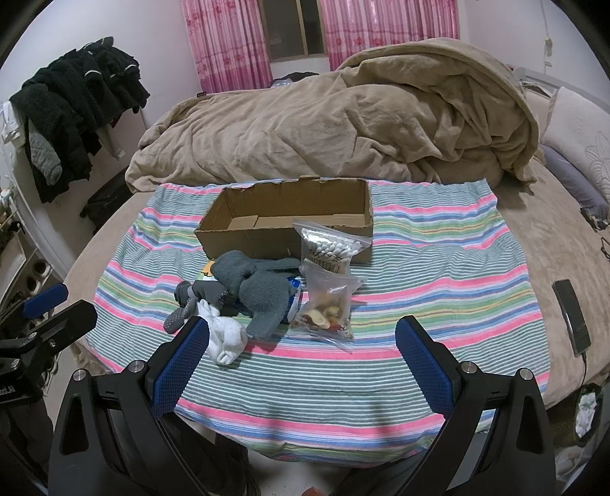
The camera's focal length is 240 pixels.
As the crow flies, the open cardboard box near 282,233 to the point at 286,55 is 288.7cm.
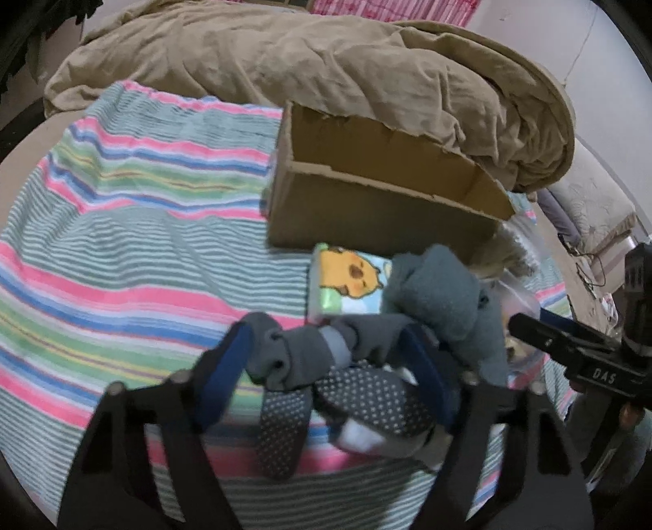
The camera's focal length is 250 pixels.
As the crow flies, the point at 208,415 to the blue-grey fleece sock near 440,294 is 11.2cm.
